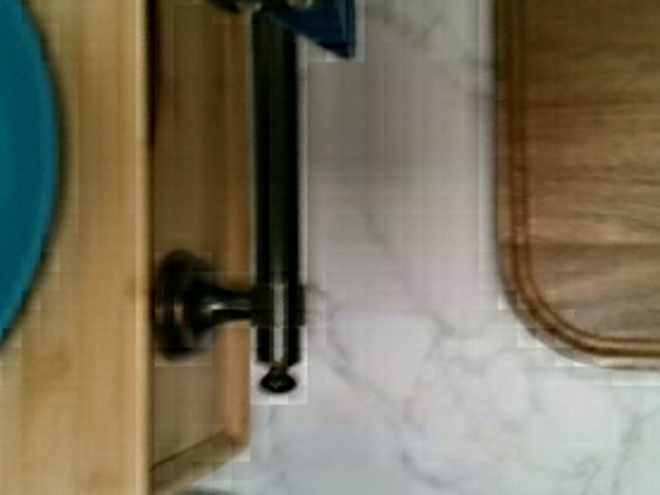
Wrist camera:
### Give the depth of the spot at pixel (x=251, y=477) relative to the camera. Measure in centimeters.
42.1 centimeters

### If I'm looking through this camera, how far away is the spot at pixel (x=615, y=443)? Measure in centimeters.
37.7 centimeters

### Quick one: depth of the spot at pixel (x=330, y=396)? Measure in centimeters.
41.4 centimeters

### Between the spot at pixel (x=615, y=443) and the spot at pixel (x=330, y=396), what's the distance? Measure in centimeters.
15.5 centimeters

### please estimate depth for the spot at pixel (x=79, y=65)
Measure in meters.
0.310 meters

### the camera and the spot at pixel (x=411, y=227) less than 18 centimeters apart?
no

